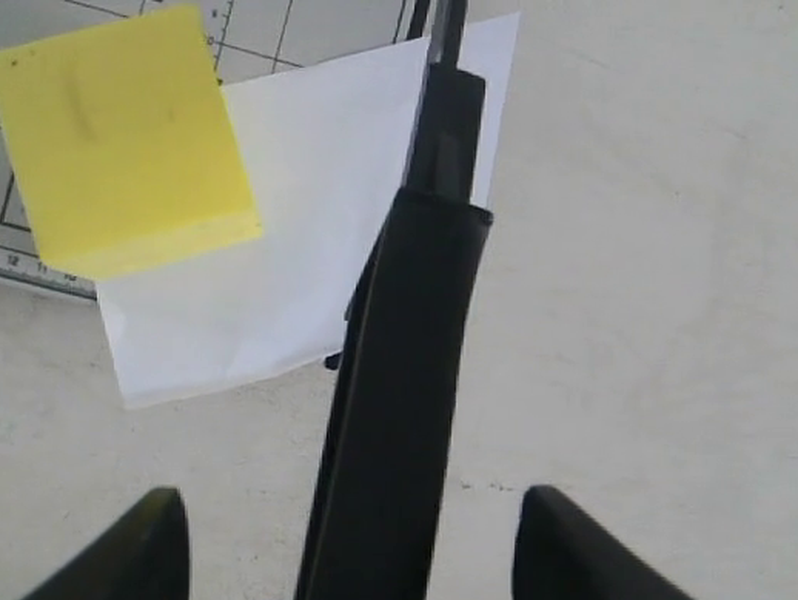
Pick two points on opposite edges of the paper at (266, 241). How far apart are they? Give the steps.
Physical span ≈ 15.3 cm
Opposite edges: (164, 400), (393, 47)
Span in the image = √((393 - 164)² + (400 - 47)²) = 421 px
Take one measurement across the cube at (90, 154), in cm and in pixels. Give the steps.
Physical span ≈ 6.0 cm
Opposite edges: (16, 175), (226, 116)
Span in the image = √((226 - 16)² + (175 - 116)²) = 218 px
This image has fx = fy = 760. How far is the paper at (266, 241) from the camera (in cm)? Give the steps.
Depth = focal length × physical span / span in the image = 760 × 15.3 / 421 = 27.6 cm
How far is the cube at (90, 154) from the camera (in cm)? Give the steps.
Depth = focal length × physical span / span in the image = 760 × 6.0 / 218 = 20.9 cm
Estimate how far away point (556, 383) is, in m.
0.320
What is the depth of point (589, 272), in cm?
32.2
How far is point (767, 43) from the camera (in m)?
0.327
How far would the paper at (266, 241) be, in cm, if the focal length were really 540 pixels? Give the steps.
Depth = focal length × physical span / span in the image = 540 × 15.3 / 421 = 19.6 cm
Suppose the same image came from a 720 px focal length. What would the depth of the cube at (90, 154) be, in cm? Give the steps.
Depth = focal length × physical span / span in the image = 720 × 6.0 / 218 = 19.8 cm
